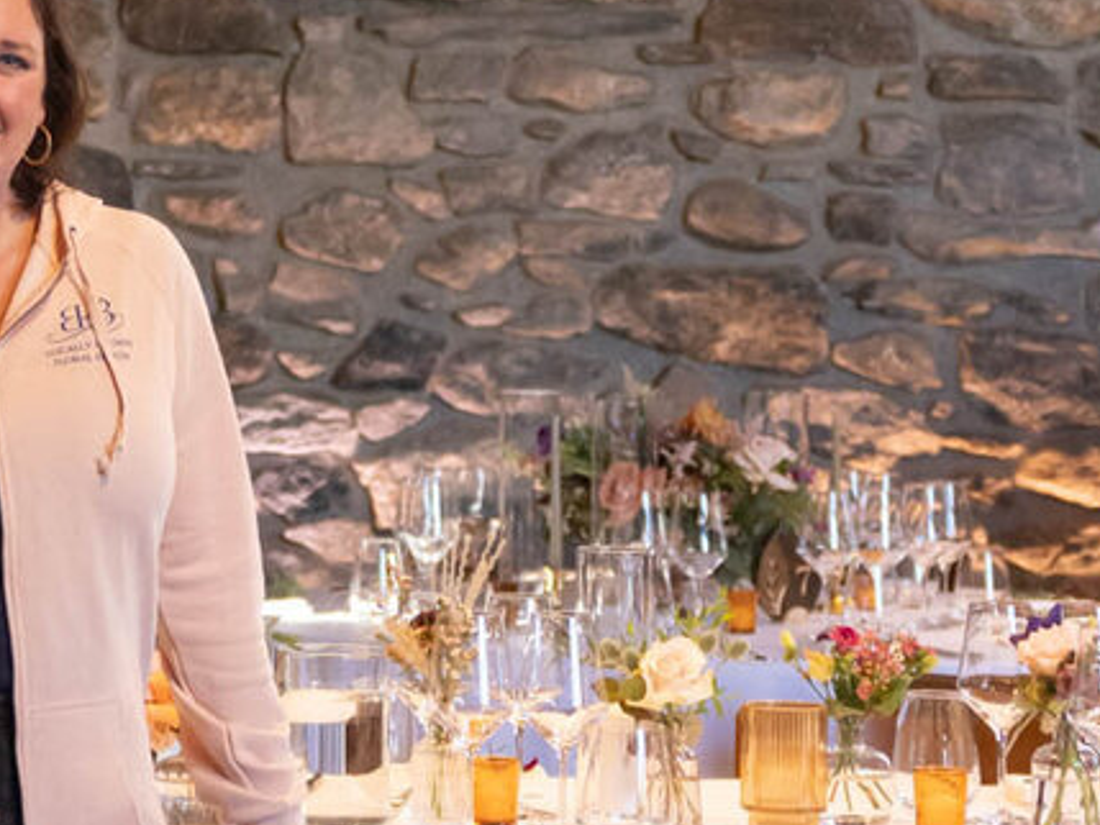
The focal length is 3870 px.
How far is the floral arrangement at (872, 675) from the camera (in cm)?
388.3
